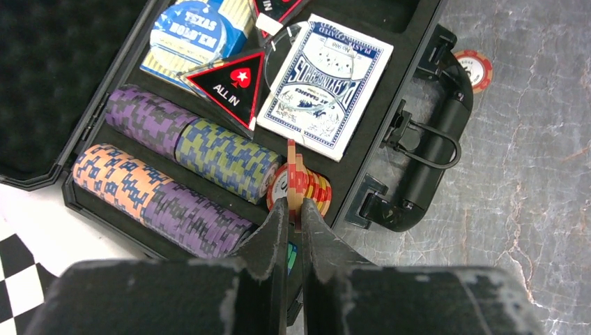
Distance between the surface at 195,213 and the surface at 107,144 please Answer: Approx. 9.9 centimetres
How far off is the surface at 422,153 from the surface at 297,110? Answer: Approx. 10.3 centimetres
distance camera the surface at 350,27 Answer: Approx. 21.9 centimetres
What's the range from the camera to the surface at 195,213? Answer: Approx. 20.3 centimetres
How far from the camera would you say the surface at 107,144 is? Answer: Approx. 23.4 centimetres
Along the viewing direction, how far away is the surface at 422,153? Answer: Approx. 23.2 centimetres
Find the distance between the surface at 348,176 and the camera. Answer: Approx. 20.6 centimetres
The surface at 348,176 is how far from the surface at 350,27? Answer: Approx. 10.9 centimetres
